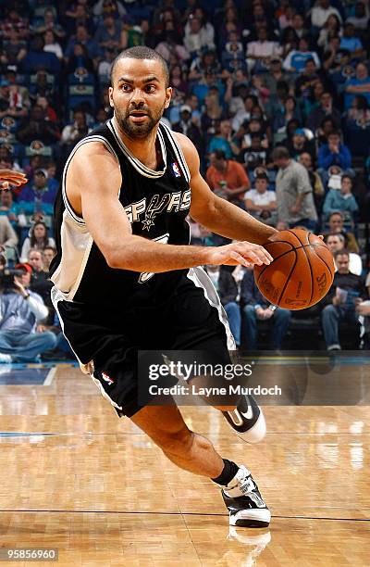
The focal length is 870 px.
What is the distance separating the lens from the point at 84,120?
11758mm

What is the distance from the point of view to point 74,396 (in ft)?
23.6

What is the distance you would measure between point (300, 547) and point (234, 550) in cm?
25

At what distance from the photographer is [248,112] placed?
12312 mm

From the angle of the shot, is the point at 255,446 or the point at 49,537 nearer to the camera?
the point at 49,537

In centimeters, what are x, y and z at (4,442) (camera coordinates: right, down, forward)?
(-110, 97, 527)

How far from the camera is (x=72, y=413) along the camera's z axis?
20.8 feet

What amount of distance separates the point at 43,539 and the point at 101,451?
1.65 m

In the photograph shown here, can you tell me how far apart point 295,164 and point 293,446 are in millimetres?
6177

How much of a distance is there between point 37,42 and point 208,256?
1104 cm

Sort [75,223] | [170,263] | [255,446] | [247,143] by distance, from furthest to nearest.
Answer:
[247,143]
[255,446]
[75,223]
[170,263]

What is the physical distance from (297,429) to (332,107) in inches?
299

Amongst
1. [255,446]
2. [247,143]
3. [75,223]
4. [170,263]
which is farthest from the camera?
[247,143]

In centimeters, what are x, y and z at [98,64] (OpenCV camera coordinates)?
(-130, -328, 1298)

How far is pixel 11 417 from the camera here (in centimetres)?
617

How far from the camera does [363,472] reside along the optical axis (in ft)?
14.9

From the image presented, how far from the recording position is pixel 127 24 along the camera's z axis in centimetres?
1346

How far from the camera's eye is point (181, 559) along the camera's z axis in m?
3.12

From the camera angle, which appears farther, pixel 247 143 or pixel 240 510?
pixel 247 143

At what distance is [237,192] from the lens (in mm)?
10867

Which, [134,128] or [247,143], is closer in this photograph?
[134,128]

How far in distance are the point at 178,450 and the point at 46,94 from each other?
9825 millimetres

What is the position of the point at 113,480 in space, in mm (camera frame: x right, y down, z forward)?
(-360, 988, 4352)
